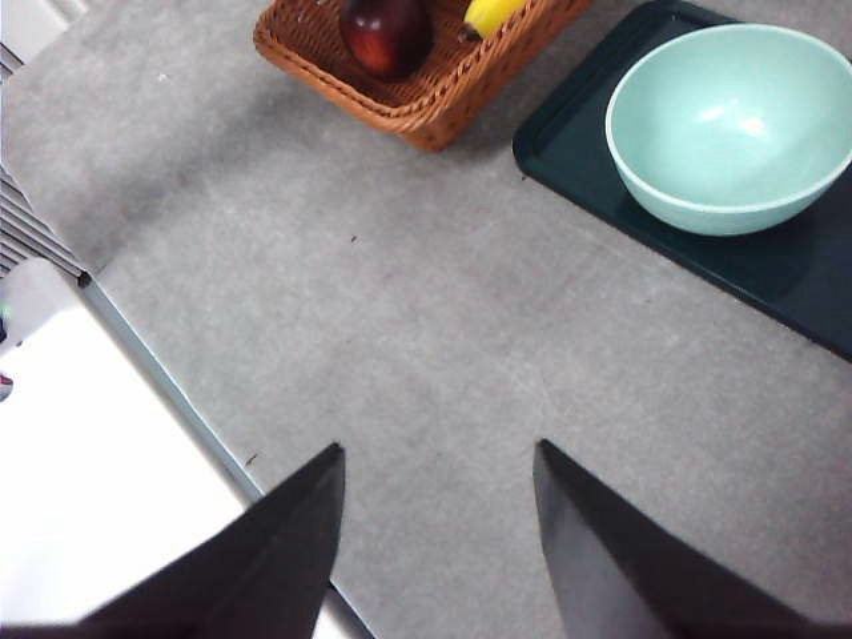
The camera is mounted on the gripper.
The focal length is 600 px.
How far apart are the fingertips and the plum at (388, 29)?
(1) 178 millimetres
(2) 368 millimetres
2

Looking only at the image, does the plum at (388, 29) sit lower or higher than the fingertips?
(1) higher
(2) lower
1

